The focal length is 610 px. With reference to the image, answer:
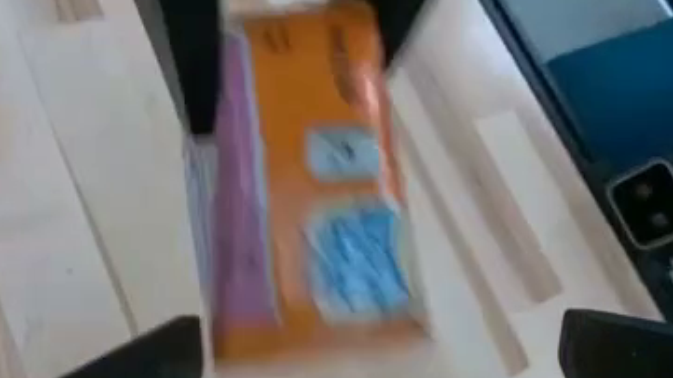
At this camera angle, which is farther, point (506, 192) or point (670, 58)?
point (670, 58)

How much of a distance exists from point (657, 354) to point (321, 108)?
67mm

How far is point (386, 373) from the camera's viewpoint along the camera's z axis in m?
0.283

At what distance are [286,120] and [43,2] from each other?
25.1 centimetres

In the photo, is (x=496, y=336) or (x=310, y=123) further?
(x=496, y=336)

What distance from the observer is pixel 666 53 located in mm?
643

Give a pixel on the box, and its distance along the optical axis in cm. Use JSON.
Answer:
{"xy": [304, 175], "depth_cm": 10.9}

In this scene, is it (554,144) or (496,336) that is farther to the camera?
(554,144)

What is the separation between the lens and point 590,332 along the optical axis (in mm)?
95

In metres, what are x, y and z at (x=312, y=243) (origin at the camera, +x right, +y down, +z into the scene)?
(-0.004, 0.010, 0.106)

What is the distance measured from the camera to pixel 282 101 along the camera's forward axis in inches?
4.42

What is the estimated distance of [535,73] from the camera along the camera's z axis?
0.398m

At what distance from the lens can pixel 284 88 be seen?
0.370 ft

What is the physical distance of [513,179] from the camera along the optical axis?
0.357 meters

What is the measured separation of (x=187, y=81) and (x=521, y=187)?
0.932ft

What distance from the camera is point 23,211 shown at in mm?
260

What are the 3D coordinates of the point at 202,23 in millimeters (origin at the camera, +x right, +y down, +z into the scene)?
(-22, -27, 101)

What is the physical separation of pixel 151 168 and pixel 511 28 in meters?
0.253
